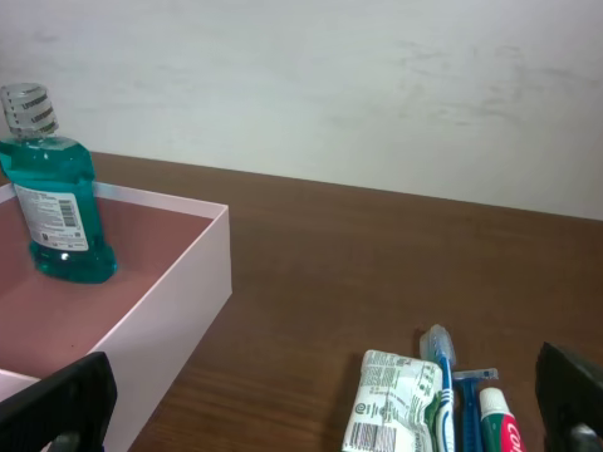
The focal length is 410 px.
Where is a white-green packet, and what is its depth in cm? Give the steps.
Pixel: (395, 407)
Edge pixels: (355, 400), (436, 409)
Span in pixels = sqrt((436 - 355)**2 + (409 - 400)**2) = 81 px
Actual span ~ 5.3 cm
Distance from the camera = focal length * actual span / span in pixels = 410 * 5.3 / 81 = 26.8 cm
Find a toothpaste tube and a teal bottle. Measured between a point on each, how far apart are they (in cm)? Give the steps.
Toothpaste tube: pixel (498, 422), depth ~ 25.6 cm
Teal bottle: pixel (45, 162), depth ~ 31.2 cm
Gap across the image ~ 36.6 cm
Depth gap = 31.2 - 25.6 = 5.6 cm
Total distance = sqrt(gap across the image**2 + depth gap**2) = sqrt(36.6**2 + 5.6**2) = 37.0 cm
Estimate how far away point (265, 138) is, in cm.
61.9
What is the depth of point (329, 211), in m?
0.548
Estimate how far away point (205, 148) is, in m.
0.644
